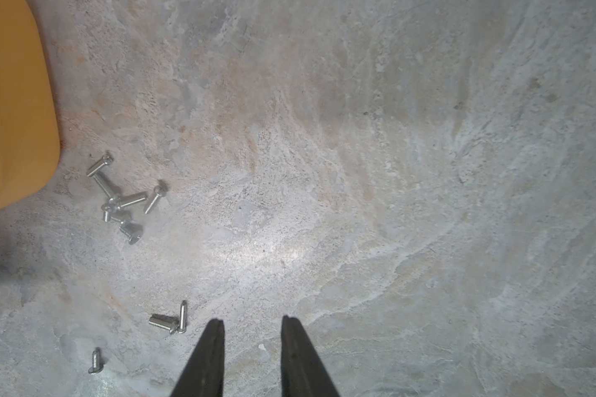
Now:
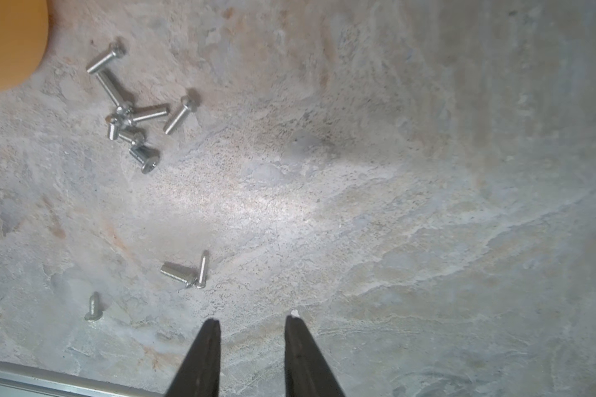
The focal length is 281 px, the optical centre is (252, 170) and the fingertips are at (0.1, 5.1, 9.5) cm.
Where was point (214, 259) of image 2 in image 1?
[191, 307]
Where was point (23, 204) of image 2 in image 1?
[38, 278]
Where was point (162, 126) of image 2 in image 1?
[142, 208]
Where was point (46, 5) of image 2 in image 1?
[58, 134]
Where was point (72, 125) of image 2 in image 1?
[77, 213]
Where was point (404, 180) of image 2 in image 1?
[323, 229]
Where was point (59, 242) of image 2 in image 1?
[67, 307]
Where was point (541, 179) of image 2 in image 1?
[418, 218]
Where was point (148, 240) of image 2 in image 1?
[138, 297]
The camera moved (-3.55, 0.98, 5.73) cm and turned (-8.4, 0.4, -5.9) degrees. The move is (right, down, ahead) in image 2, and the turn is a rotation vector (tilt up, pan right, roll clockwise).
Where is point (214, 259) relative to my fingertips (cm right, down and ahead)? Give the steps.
Same point in image 1: (191, 307)
Lens distortion: small
With the camera's turn undone = (191, 307) rotated by (8.4, -0.4, 5.9) degrees = (181, 253)
Parallax in x = 181 - 214 = -33 px
Pixels from centre = 181 - 252 = -71 px
Depth = (focal length × move right - pixels from centre × move ahead) / parallax = (281 × (-3.55) - (-71) × 5.73) / (-33) = (-997.55 - (-406.83)) / (-33) = -590.72 / (-33) = 17.9 cm
Right of the camera ≈ -2.4 cm
Down from the camera ≈ 5.3 cm
Offset = (right, down, depth) - fingertips = (-2.4, 5.3, 17.9) - (0.1, 5.1, 9.5) = (-2.5, 0.2, 8.4) cm
Between the fingers? no
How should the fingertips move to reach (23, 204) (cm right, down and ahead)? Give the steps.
Same point in image 1: (38, 278)
Lens distortion: small
With the camera's turn undone = (38, 278) rotated by (8.4, -0.4, 5.9) degrees = (36, 212)
Parallax in x = 36 - 23 = 13 px
Pixels from centre = 36 - 252 = -216 px
Depth = (focal length × move right - pixels from centre × move ahead) / parallax = (281 × (-3.55) - (-216) × 5.73) / 13 = (-997.55 - (-1237.68)) / 13 = 240.13 / 13 = 18.5 cm
Right of the camera ≈ -15.1 cm
Down from the camera ≈ 2.1 cm
Offset = (right, down, depth) - fingertips = (-15.1, 2.1, 18.5) - (0.1, 5.1, 9.5) = (-15.2, -3.0, 9.0) cm
Between the fingers? no
